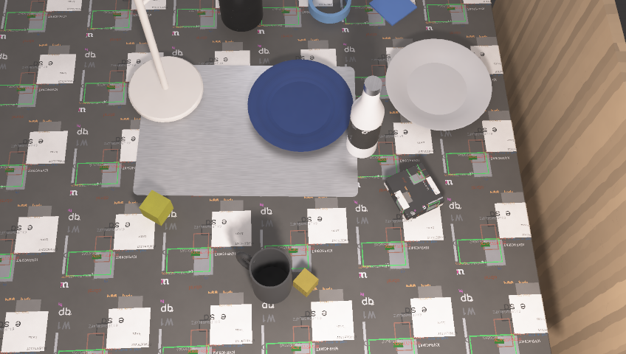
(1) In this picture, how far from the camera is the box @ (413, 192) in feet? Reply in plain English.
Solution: I'd say 4.4 feet.
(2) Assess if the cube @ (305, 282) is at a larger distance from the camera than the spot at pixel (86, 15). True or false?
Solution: False.
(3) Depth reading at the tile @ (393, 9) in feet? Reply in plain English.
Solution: About 5.1 feet from the camera.
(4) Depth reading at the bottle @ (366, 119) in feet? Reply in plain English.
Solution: It's roughly 4.2 feet from the lens.
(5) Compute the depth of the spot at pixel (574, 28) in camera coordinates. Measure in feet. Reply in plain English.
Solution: 4.4 feet or so.
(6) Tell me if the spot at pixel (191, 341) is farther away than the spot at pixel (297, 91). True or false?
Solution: False.
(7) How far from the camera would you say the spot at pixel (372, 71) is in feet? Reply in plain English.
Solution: Close to 4.9 feet.
